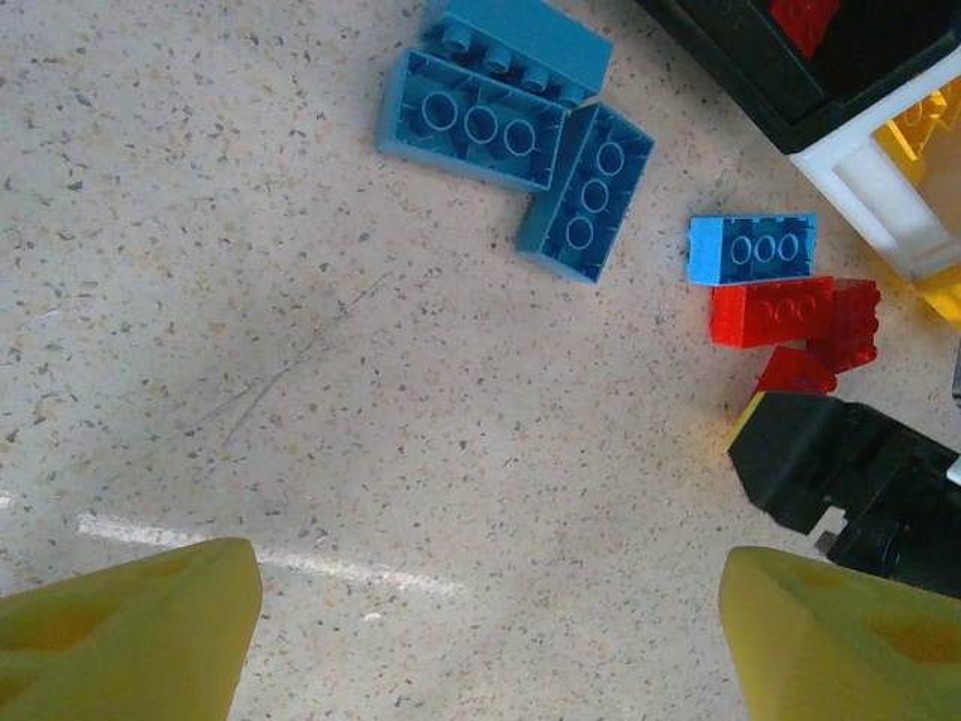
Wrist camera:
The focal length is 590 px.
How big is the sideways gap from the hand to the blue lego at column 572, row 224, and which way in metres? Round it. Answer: 0.03 right
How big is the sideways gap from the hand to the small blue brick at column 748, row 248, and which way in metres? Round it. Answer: 0.12 right
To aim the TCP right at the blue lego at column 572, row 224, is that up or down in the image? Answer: up
